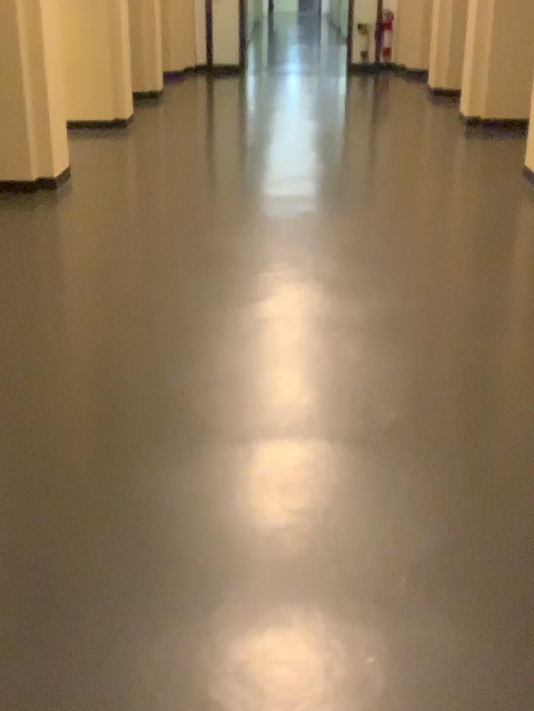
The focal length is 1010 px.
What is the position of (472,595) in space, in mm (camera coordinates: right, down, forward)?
(507, 591, 2481)

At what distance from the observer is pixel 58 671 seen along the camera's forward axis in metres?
2.18

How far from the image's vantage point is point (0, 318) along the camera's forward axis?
4.49 meters

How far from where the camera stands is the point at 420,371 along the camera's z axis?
3.90 meters

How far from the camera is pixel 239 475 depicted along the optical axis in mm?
3076

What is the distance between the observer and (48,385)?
3.76 m

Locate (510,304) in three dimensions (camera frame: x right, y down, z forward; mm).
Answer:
(1118, -233, 4671)

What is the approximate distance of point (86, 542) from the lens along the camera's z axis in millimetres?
2697

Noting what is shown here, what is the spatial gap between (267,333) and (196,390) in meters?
0.68

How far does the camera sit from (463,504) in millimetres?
2913

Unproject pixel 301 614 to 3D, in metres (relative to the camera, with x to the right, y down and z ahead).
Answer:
(0.08, 0.62, 2.40)

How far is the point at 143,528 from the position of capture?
9.10 feet

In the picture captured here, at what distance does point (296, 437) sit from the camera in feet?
10.9

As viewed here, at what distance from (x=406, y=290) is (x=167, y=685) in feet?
10.00
